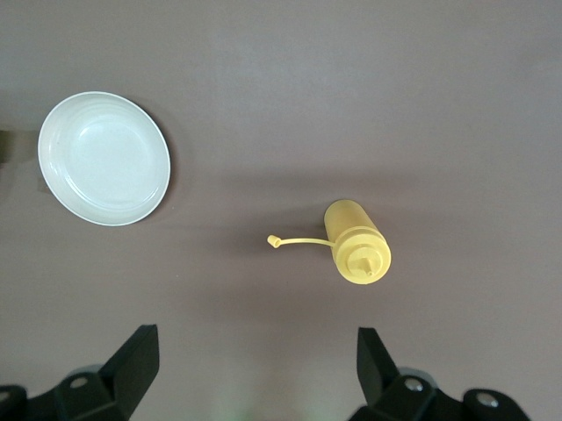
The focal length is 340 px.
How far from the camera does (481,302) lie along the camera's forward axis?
56.3 cm

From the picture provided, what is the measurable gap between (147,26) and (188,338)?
19.86 inches

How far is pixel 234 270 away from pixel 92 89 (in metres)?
0.352

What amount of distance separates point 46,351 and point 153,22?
1.976 ft

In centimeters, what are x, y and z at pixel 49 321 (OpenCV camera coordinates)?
(-41.9, 19.7, 60.5)

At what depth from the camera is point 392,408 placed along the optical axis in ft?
0.306

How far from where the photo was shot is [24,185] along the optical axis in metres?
0.542

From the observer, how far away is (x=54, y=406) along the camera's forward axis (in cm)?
9.8

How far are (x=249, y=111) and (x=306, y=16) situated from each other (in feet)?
0.496

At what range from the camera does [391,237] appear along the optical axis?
54.0cm

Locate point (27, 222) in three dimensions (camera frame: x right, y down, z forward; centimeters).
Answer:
(-42.3, 1.7, 55.8)

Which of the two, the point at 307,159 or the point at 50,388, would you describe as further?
the point at 50,388

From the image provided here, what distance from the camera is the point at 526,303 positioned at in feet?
1.838

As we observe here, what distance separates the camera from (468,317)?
0.571 meters

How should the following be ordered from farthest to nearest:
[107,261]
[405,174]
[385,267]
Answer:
[107,261], [405,174], [385,267]

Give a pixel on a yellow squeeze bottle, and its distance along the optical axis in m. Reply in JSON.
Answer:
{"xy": [355, 246], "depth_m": 0.351}

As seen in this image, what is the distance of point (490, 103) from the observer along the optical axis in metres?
0.483

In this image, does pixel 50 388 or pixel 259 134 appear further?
pixel 50 388
